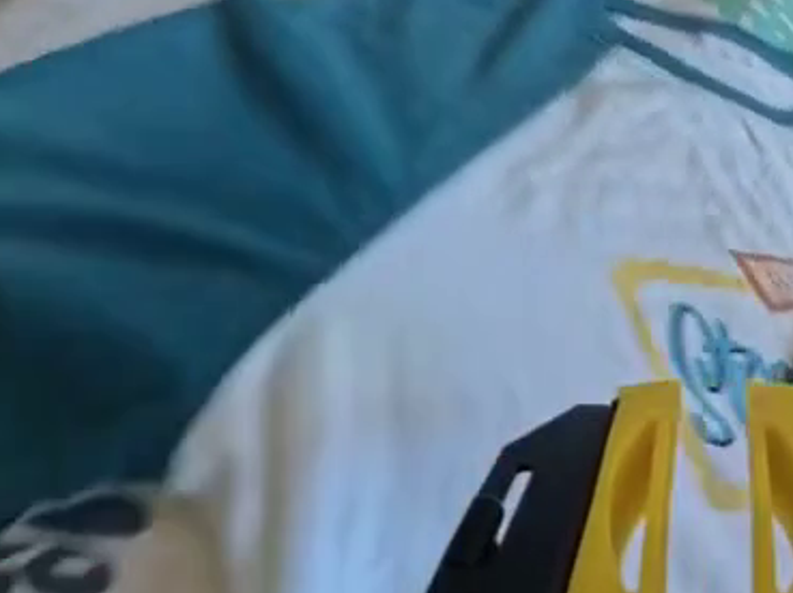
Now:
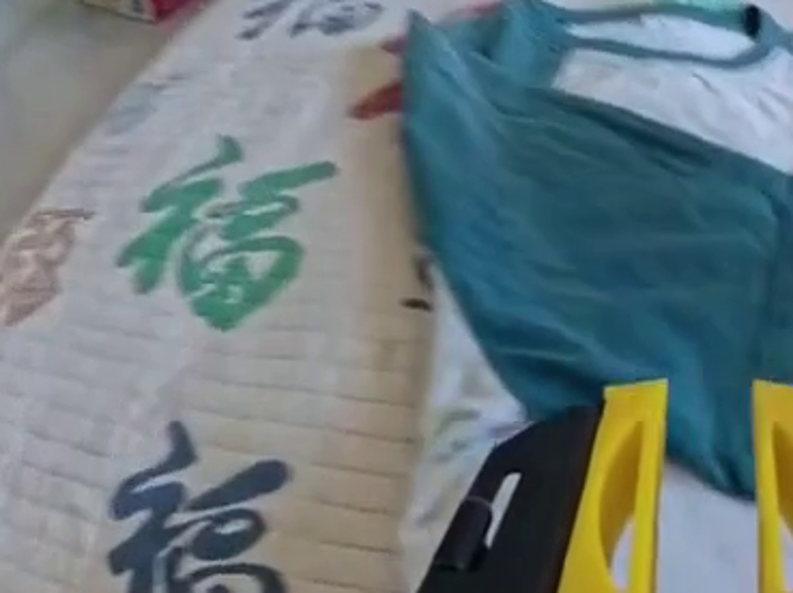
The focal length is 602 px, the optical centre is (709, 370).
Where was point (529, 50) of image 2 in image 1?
[566, 31]
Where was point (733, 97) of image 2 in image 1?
[776, 159]
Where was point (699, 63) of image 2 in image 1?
[749, 108]
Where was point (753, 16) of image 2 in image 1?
out of view
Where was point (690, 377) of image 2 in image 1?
hidden
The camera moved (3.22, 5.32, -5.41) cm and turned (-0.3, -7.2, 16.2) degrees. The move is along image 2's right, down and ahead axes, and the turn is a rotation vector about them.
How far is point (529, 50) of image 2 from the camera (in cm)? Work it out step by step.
In image 1: (566, 31)
Lens distortion: too large to triangulate
Depth ≈ 41.7 cm
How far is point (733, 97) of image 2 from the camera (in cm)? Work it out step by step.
In image 1: (776, 159)
Lens distortion: too large to triangulate
Depth ≈ 46.6 cm
